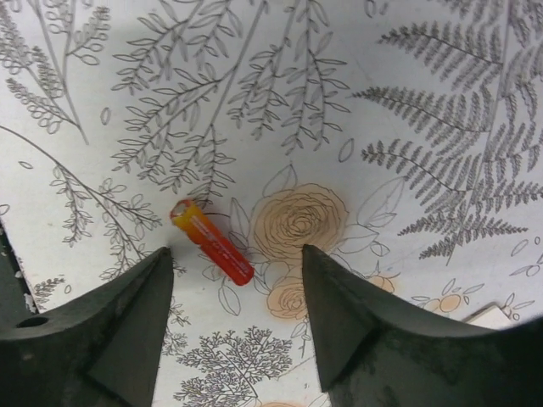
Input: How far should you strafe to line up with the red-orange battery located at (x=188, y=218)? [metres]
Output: 0.018 metres to the left.
